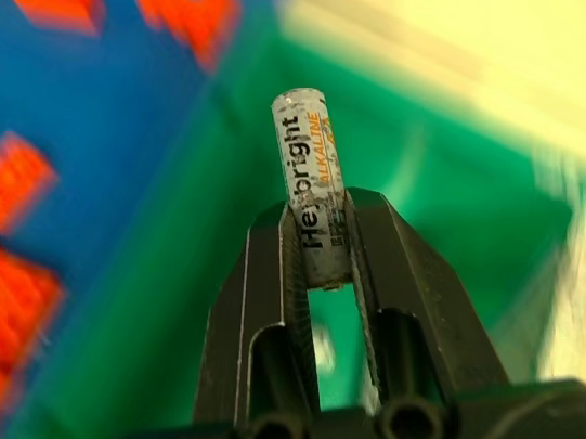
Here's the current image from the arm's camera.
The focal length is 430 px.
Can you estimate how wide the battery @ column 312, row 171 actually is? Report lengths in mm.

Around 12mm

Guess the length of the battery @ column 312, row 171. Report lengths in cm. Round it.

Around 5cm

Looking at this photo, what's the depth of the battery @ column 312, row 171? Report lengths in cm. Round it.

Around 10cm

